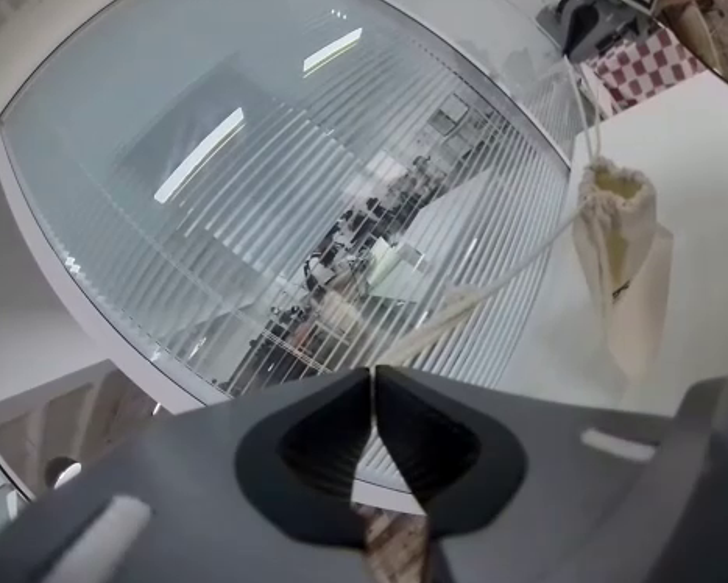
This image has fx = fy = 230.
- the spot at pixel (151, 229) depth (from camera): 12 inches.
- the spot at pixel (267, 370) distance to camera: 15 inches.
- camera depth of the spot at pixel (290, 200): 15 inches.
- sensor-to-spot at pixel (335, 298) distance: 16 inches.
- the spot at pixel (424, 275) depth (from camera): 18 inches.
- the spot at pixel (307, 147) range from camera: 15 inches.
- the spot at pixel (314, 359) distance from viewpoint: 16 inches.
